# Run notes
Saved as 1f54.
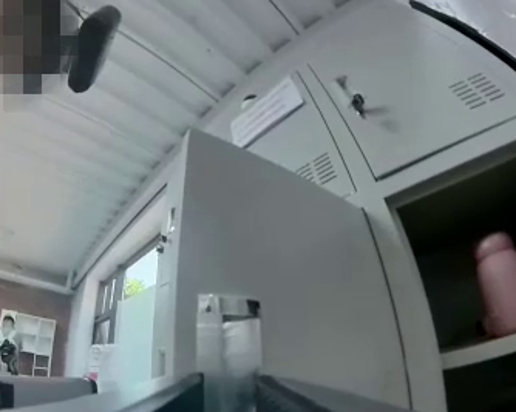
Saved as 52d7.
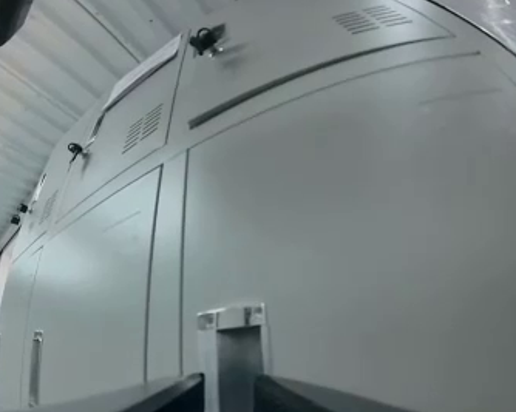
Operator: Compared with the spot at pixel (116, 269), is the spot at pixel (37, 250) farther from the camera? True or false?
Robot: True.
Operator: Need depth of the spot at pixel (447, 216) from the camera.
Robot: 0.10 metres.
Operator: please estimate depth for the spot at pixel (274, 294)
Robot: 0.11 metres.
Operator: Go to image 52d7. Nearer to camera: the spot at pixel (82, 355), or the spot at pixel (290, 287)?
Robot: The spot at pixel (290, 287).
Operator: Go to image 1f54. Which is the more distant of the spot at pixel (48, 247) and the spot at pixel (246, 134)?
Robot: The spot at pixel (48, 247).
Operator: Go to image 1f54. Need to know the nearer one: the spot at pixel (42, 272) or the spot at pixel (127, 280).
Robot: The spot at pixel (127, 280).
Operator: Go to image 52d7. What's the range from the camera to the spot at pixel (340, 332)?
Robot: 0.09 metres.
